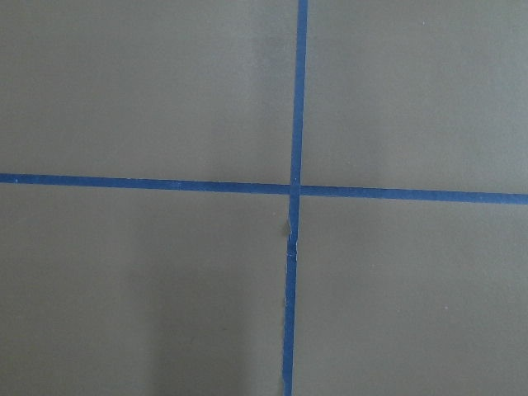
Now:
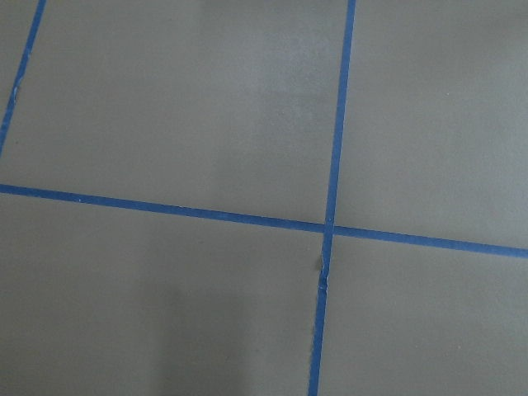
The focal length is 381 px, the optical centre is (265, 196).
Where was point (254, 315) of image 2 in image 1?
[219, 290]
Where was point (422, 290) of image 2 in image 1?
[403, 249]
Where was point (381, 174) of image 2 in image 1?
[351, 123]
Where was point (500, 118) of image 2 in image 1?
[485, 47]
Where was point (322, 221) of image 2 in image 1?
[288, 181]
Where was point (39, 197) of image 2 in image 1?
out of view
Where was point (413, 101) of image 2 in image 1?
[384, 36]
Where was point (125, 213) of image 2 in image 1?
[69, 190]
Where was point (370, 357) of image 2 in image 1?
[348, 326]
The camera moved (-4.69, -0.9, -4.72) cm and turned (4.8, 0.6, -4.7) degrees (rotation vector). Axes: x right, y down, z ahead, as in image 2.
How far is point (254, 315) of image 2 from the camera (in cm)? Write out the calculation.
Match in image 1: (219, 290)
Lens distortion: small
Corrected for the turn = (219, 290) rotated by (-4.8, -0.6, 4.7) degrees = (205, 320)
Parallax in x = 205 - 254 = -49 px
Pixels from centre = 205 - 265 = -60 px
Depth = (focal length · move right - pixels from centre · move ahead) / parallax = (381 · (-4.69) - (-60) · (-4.72)) / (-49) = (-1786.89 - 283.2) / (-49) = -2070.09 / (-49) = 42.2 cm
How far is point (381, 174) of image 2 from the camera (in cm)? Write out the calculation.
Match in image 1: (351, 123)
Lens distortion: small
Corrected for the turn = (351, 123) rotated by (-4.8, -0.6, 4.7) degrees = (350, 163)
Parallax in x = 350 - 381 = -31 px
Pixels from centre = 350 - 265 = 85 px
Depth = (focal length · move right - pixels from centre · move ahead) / parallax = (381 · (-4.69) - 85 · (-4.72)) / (-31) = (-1786.89 - (-401.2)) / (-31) = -1385.69 / (-31) = 44.7 cm
